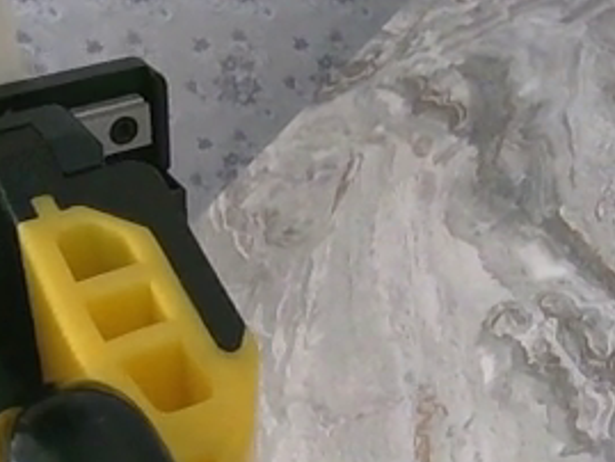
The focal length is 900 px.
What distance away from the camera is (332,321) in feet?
1.869

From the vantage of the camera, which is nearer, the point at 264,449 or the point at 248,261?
the point at 264,449

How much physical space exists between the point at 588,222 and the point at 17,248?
398 millimetres

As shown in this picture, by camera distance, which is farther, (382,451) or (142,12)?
(142,12)

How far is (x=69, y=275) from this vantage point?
131 mm

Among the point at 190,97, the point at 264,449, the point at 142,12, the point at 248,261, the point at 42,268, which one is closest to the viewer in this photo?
the point at 42,268

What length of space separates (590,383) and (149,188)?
336 millimetres

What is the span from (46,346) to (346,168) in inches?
20.65

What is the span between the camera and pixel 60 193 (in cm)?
14.0

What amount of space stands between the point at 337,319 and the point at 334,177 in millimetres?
129

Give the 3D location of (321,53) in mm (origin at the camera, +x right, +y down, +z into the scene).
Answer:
(10, -149, 784)

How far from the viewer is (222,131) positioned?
0.784 m

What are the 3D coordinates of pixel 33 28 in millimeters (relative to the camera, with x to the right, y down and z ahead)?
(-211, -155, 683)

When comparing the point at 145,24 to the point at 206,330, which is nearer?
the point at 206,330

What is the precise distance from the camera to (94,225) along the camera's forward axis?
0.451ft

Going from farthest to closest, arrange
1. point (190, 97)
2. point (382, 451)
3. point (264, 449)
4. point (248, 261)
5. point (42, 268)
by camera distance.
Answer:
point (190, 97) > point (248, 261) > point (264, 449) > point (382, 451) > point (42, 268)

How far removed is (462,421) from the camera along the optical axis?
18.25 inches

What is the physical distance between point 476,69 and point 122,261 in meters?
0.514

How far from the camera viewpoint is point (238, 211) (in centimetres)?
71.4

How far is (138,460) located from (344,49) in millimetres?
717

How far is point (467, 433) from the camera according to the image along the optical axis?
1.499 feet

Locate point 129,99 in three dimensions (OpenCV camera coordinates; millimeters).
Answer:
(-35, -25, 174)

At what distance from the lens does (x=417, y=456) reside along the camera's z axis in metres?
0.468
